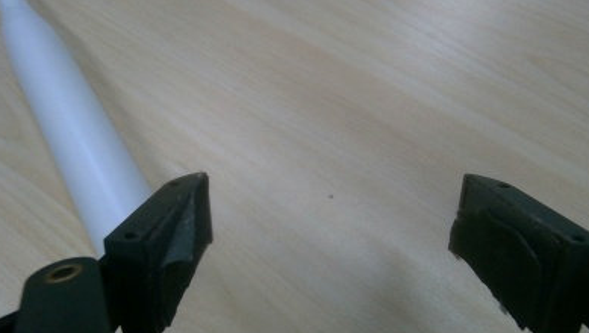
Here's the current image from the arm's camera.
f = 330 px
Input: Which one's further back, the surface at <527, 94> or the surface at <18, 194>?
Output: The surface at <527, 94>.
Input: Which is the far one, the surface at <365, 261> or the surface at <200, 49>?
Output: The surface at <200, 49>.
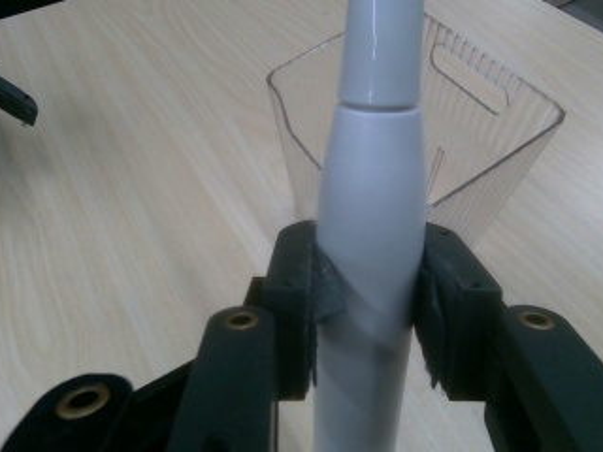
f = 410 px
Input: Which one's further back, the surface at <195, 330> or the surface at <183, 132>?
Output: The surface at <183, 132>.
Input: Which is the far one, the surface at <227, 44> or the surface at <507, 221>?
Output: The surface at <227, 44>.
